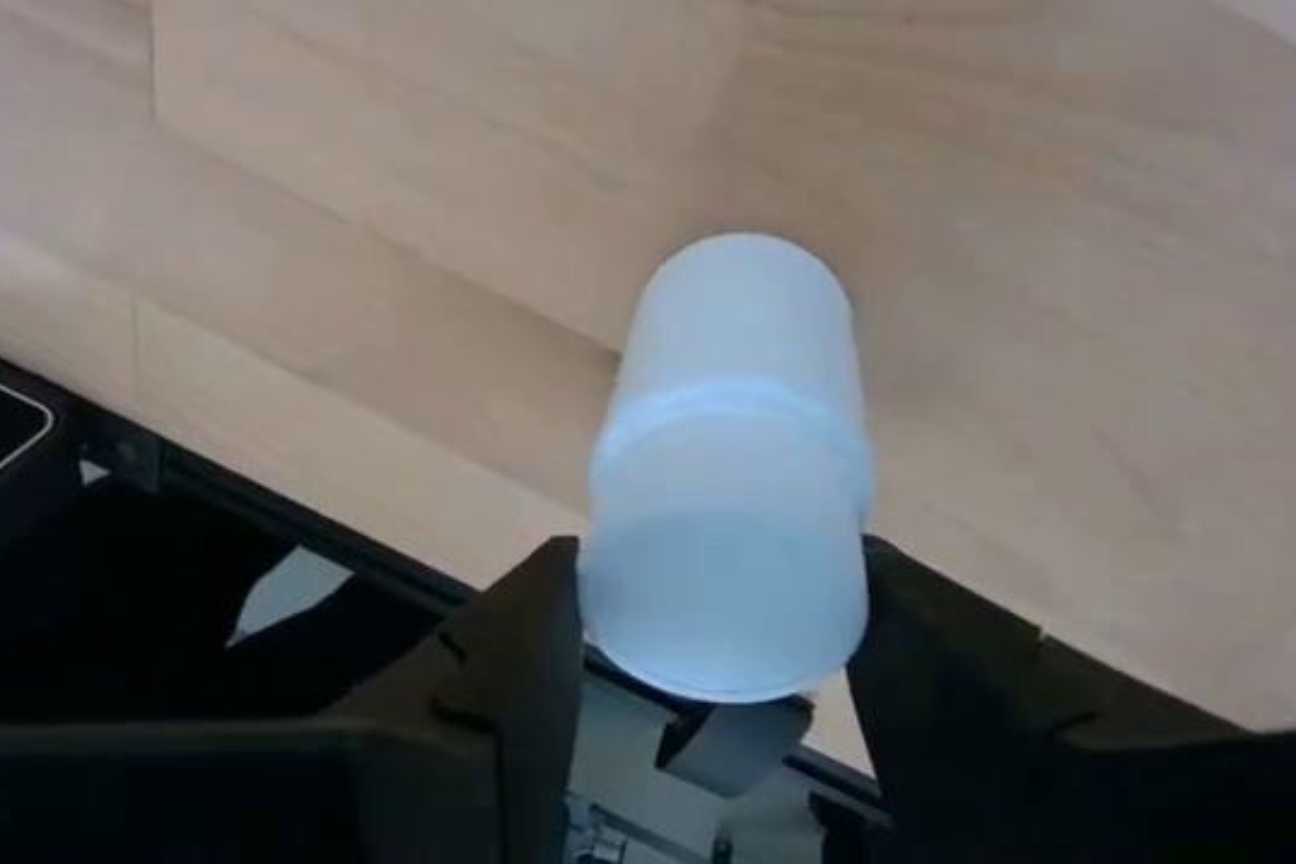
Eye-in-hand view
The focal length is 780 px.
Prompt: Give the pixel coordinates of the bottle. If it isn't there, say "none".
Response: (725, 469)

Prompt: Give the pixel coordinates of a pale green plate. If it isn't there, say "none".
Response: none

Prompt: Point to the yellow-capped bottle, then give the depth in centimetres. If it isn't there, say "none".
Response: none

